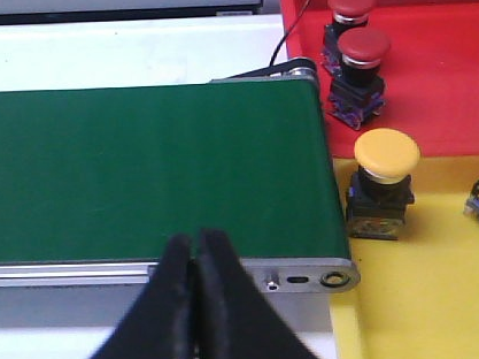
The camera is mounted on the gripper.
Using the red tray @ (473, 66) as the anchor, say whether the yellow button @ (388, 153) is right or left of it in the image. left
To place the red tray @ (473, 66) at the yellow button, would a person move it down or up in the picture? down
compared to the red tray @ (473, 66), is the yellow button closer to or farther from the camera? closer
camera-relative depth of the yellow tray @ (450, 325) versus the red tray @ (473, 66): closer or farther? closer
